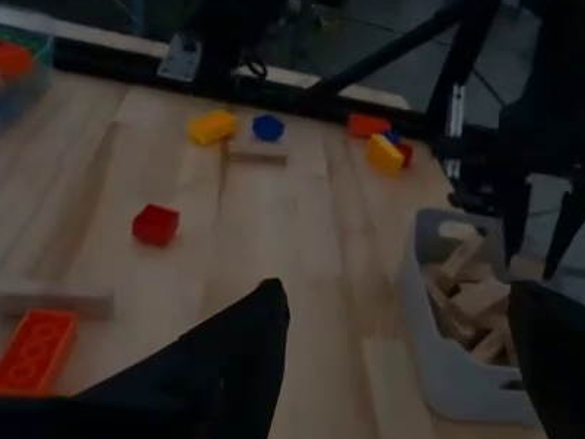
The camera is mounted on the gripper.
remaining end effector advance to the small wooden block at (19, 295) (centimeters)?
That'd be 20.4 cm.

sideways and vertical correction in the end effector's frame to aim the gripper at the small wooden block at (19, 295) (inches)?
You'd move 10.2 in to the left and 4.3 in down.

